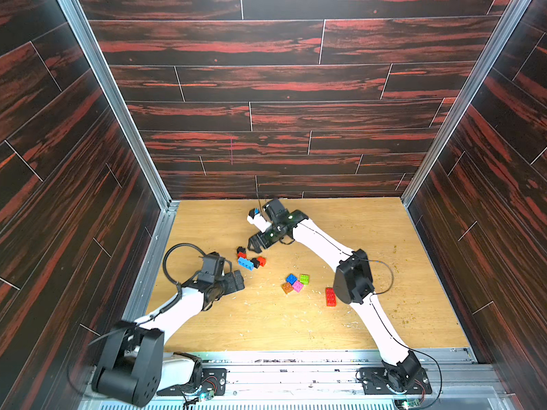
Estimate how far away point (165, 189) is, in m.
1.207
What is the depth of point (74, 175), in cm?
69.5
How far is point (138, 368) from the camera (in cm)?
41.8
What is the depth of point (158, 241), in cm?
112.4
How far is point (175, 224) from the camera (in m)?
1.163
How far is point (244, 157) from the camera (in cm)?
104.5
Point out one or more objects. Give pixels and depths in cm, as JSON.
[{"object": "aluminium front rail frame", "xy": [330, 380], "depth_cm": 76.4}]
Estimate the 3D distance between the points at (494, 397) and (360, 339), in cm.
39.0
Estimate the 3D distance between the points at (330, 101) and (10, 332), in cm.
105.3
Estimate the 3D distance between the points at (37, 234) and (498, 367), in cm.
131.7
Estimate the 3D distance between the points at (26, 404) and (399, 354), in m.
0.902
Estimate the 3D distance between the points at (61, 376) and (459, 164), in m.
1.389
